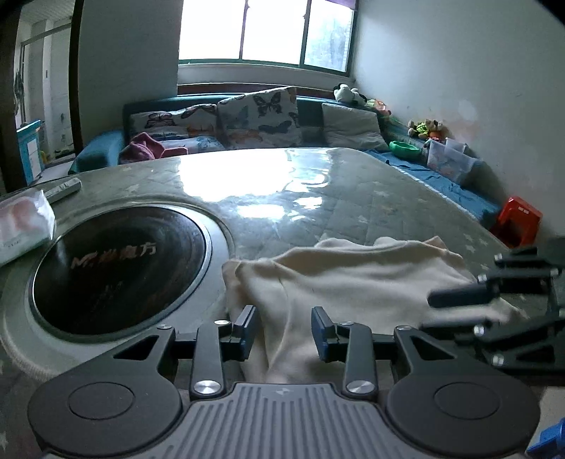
Work out how far the spot at [360, 88] is from the camera's viewpoint. I need it in centimeters. Number only.

253.1

Work out how far the black circular inset hotplate seen at [117, 268] is from the camera's viewpoint. I need it in centimeters. Number only.

23.8

Work out how far the spot at [116, 305] is from the camera's viewpoint. I need it in centimeters. Number only.

20.0

Work out how far the crumpled cream-white knit garment seen at [353, 279] is from the camera's viewpoint. I need it in centimeters. Number only.

22.3

Work out how far the spot at [278, 49] is from the camera's viewpoint. I need it in centimeters. Number only.

217.2

Work out how far the spot at [390, 77] is from the camera's viewpoint. I need it in centimeters. Number only.

210.8

Which is further off, the spot at [262, 392] or the spot at [107, 77]?

spot at [107, 77]

